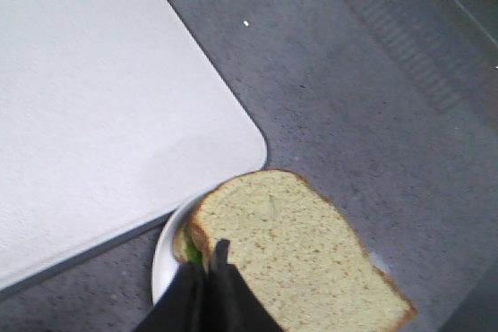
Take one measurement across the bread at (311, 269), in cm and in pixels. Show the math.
Physical span ≈ 15.3 cm
Endpoints: (208, 194), (394, 330)
Span in the image = sqrt((394 - 208)^2 + (330 - 194)^2) = 230 px
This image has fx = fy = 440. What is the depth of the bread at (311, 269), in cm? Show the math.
Depth = focal length * physical span / span in the image = 440 * 15.3 / 230 = 29.3 cm
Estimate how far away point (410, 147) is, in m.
0.542
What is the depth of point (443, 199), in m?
0.517
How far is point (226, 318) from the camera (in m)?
0.093
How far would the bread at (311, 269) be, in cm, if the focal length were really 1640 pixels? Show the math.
Depth = focal length * physical span / span in the image = 1640 * 15.3 / 230 = 109.1 cm
